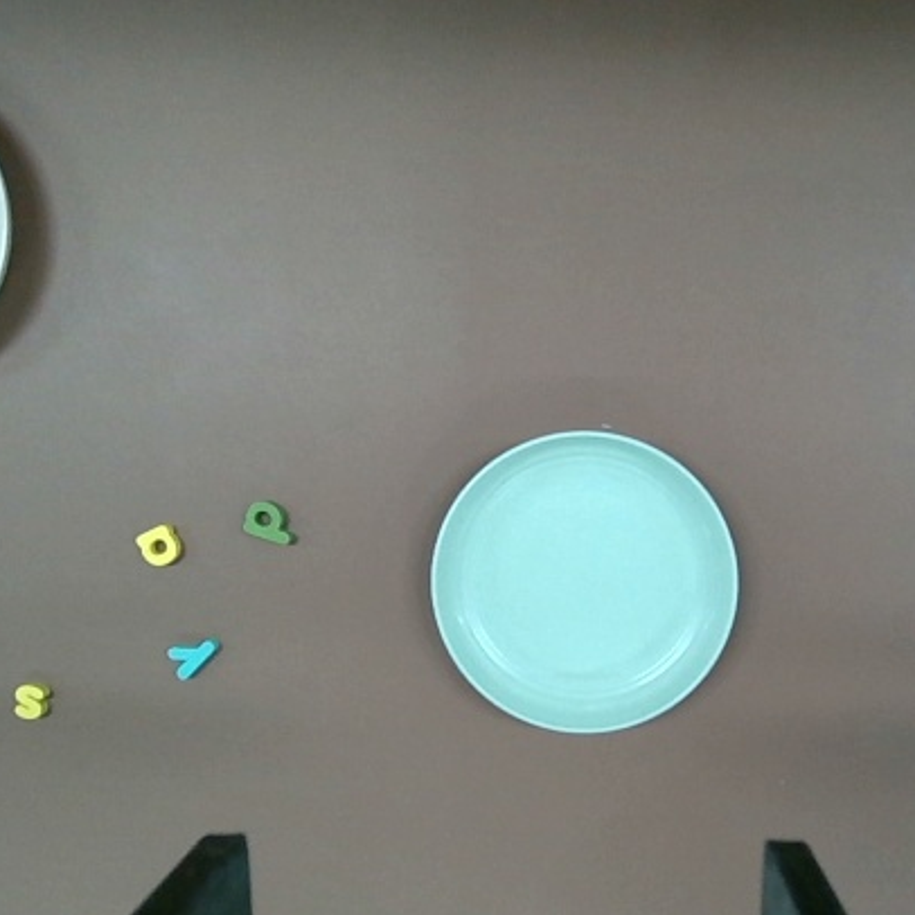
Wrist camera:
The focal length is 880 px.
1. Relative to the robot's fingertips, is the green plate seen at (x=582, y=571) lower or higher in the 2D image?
higher
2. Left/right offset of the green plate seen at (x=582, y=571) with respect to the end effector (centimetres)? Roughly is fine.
right: 2
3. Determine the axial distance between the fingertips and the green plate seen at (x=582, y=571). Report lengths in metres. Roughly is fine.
0.42
